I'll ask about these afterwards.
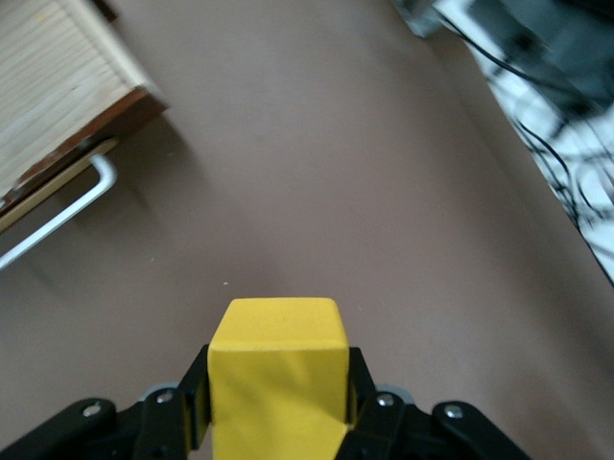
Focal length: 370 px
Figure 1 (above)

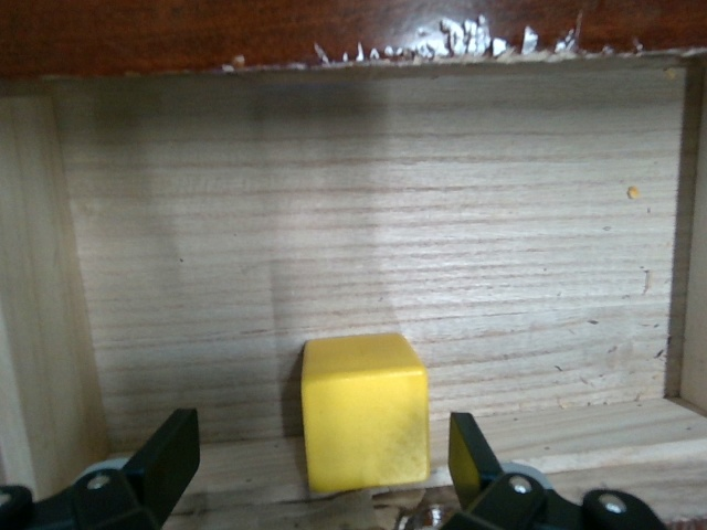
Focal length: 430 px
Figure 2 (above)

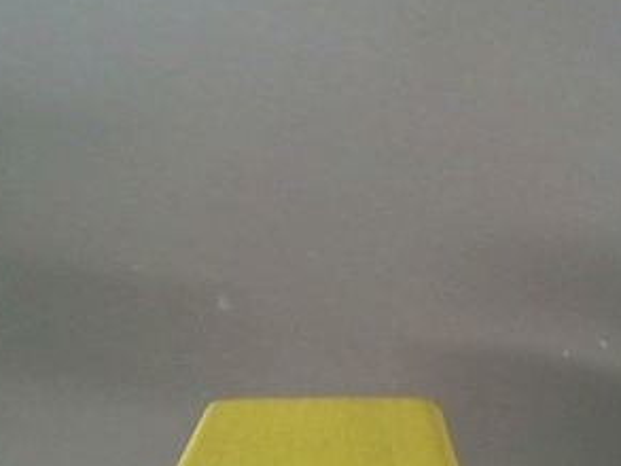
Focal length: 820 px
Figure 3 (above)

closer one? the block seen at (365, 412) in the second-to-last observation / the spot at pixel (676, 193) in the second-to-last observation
the block seen at (365, 412) in the second-to-last observation
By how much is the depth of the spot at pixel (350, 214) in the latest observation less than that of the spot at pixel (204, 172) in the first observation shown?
16.9 cm
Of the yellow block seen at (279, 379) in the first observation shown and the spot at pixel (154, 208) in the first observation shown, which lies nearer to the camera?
the yellow block seen at (279, 379) in the first observation shown
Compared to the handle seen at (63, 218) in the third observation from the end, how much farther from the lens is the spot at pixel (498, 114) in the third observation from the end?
16.8 cm
